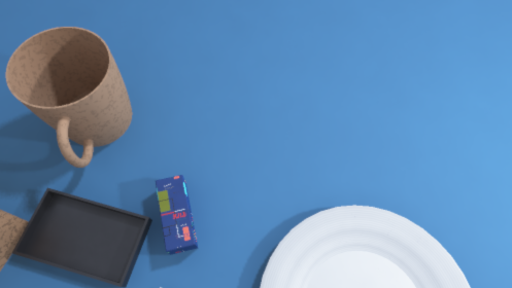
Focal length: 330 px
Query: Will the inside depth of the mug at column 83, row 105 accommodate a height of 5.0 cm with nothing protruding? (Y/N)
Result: Y.
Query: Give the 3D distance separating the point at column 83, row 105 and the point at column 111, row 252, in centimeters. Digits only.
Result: 15.7
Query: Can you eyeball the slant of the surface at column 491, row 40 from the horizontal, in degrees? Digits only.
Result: 0
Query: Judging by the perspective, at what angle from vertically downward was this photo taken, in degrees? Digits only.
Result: 25
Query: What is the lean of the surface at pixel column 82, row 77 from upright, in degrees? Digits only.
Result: 7
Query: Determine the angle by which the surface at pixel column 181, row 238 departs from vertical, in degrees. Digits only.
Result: 90
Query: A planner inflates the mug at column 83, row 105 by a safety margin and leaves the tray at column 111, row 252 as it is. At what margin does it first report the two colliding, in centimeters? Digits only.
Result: 3.4
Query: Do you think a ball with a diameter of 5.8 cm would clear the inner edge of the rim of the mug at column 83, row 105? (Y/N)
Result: Y.
